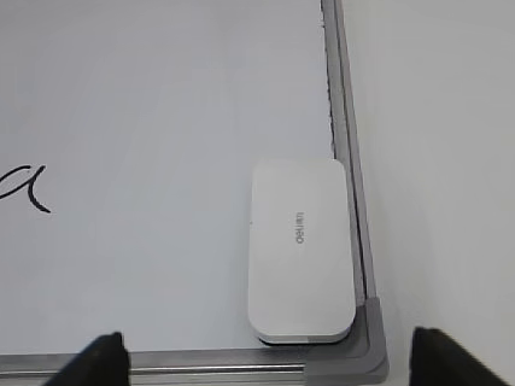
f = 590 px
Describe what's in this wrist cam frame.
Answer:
A white rounded rectangular object with small grey lettering sits near the grey corner of a framed whiteboard, with a black marker stroke at the left, a plain pale surface to the right and blurry dark gripper fingers at the bottom corners.
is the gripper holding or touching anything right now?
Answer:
No, the blurry dark fingers at the bottom corners have nothing between them.
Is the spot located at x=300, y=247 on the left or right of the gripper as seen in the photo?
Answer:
Right
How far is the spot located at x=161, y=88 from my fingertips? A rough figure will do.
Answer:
0.40 m
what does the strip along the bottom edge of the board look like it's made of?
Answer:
It looks like metal, probably aluminium.
